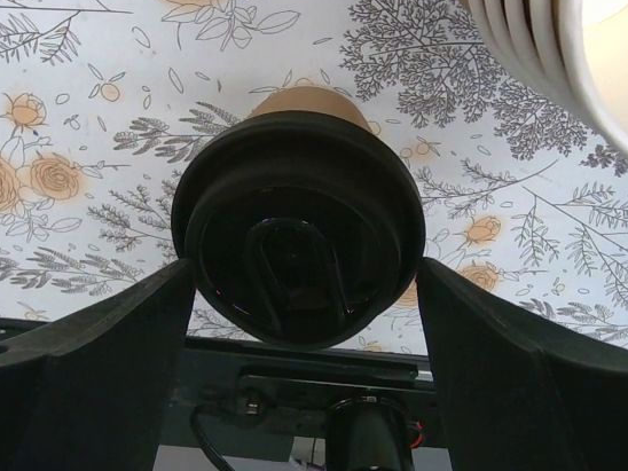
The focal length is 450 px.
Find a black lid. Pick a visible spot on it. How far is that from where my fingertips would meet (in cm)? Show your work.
Where the fingertips would meet: at (304, 268), depth ≈ 14.9 cm
Black lid: at (299, 225), depth ≈ 13.4 cm
Ahead = object depth − fingertip depth = 13.4 − 14.9 = -1.5 cm
Right of the fingertips ≈ -0.1 cm
Down from the fingertips ≈ -1.5 cm
Total distance = √(ahead² + right² + down²) = √((-1.5)² + (-0.1)² + (-1.5)²) = 2.1 cm
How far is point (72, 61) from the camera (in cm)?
21.9
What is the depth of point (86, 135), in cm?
23.8
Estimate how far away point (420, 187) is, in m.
0.253
